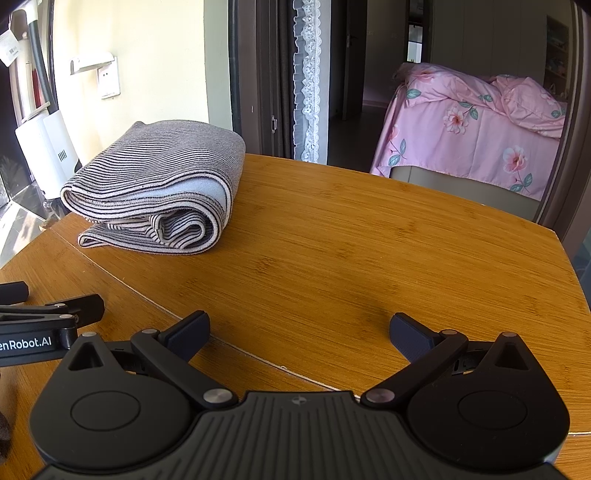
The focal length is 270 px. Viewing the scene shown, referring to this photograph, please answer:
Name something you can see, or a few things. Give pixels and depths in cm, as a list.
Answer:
- pink floral bedspread (473,126): 82.9 cm
- table (369,259): 20.2 cm

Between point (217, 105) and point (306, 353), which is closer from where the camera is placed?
point (306, 353)

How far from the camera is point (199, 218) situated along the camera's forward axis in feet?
0.613

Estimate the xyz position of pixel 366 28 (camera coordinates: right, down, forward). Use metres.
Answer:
(0.817, -2.648, 2.434)

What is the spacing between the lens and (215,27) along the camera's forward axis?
15.62 inches

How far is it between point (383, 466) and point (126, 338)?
16.1cm

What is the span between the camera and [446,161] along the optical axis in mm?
964

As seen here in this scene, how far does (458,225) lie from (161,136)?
0.322 meters

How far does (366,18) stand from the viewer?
2344 millimetres

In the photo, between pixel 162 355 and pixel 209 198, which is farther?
pixel 209 198

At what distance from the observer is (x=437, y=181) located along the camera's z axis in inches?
40.99

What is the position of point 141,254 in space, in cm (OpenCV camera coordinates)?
(-13.1, 0.4, 20.4)

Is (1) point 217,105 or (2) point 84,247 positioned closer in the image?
(2) point 84,247

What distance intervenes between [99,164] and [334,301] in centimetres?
23.5

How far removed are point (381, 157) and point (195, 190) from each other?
39.97 inches

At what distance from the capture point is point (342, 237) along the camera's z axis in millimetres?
223

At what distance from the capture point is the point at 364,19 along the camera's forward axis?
231.6 centimetres

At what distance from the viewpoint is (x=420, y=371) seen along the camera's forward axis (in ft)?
0.211
